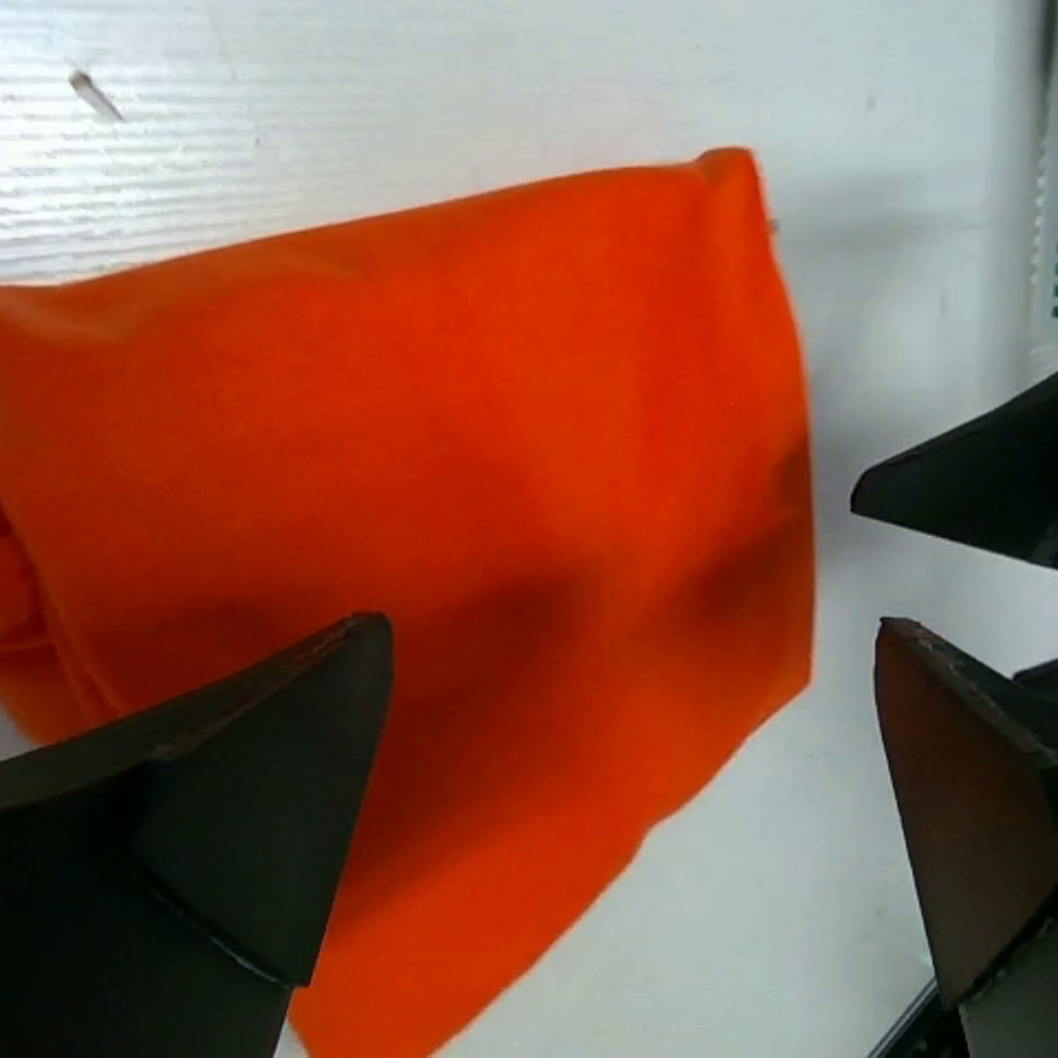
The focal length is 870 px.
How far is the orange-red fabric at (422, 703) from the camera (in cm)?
22.7
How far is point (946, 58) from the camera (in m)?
0.36
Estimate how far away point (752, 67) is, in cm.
28.8
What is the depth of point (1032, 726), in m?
0.09
